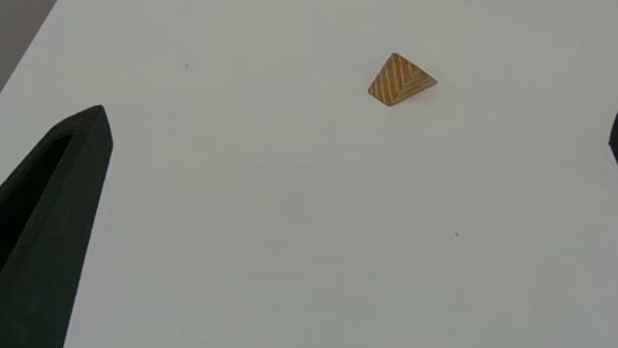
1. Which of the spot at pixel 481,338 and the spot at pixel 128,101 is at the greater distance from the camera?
spot at pixel 128,101
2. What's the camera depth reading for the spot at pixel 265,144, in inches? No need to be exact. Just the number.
17
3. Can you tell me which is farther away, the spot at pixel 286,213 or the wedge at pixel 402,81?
wedge at pixel 402,81
